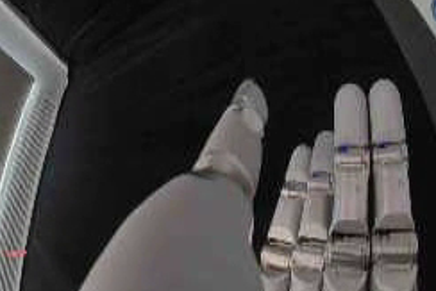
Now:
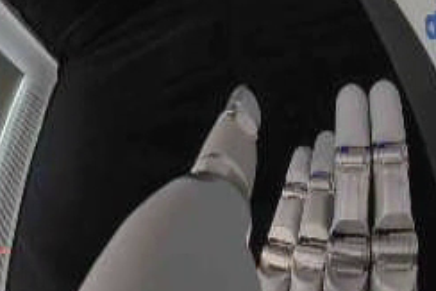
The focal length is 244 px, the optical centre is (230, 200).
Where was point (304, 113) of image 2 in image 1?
[314, 104]
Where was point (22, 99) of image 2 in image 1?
[33, 102]
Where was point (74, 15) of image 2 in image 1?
[82, 19]
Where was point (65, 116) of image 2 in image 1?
[76, 119]
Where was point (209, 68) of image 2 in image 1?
[219, 65]
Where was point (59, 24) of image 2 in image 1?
[68, 28]
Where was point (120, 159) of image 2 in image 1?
[132, 159]
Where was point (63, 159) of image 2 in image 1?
[75, 161]
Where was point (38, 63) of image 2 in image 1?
[48, 67]
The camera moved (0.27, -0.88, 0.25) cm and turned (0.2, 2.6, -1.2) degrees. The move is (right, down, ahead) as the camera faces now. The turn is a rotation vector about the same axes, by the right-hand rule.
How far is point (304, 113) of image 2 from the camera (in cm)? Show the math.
Match in image 1: (314, 104)
Lens distortion: too large to triangulate
Depth by eye ≈ 67.5 cm
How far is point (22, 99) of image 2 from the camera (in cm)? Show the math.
Match in image 1: (33, 102)
Lens distortion: too large to triangulate
Depth by eye ≈ 138.0 cm
